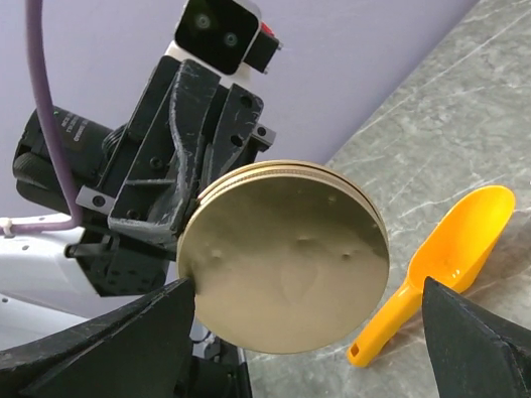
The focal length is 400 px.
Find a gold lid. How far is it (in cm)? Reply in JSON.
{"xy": [284, 244], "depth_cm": 14.3}
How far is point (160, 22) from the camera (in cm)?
54.8
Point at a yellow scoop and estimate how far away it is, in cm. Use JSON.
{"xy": [451, 257], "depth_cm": 38.7}
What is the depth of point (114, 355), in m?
0.094
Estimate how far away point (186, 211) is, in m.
0.142
